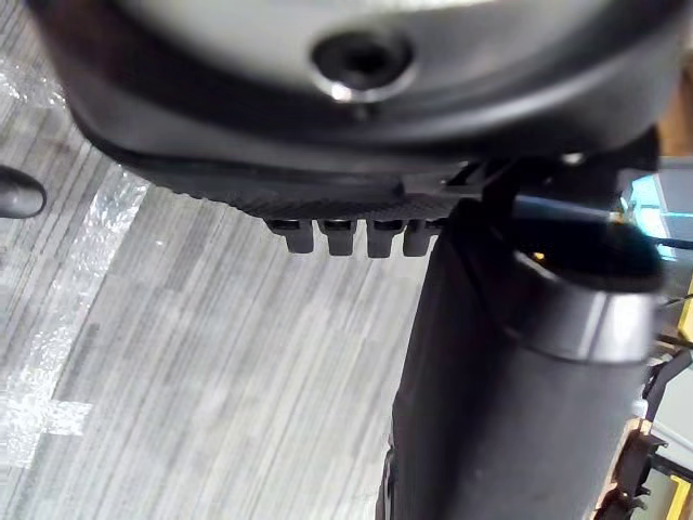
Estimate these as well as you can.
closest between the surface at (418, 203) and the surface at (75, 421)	The surface at (418, 203)
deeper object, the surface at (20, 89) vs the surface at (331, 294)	The surface at (331, 294)
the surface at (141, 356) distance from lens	63.1 cm
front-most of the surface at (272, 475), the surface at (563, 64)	The surface at (563, 64)
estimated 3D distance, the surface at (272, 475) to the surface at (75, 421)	52.7 cm
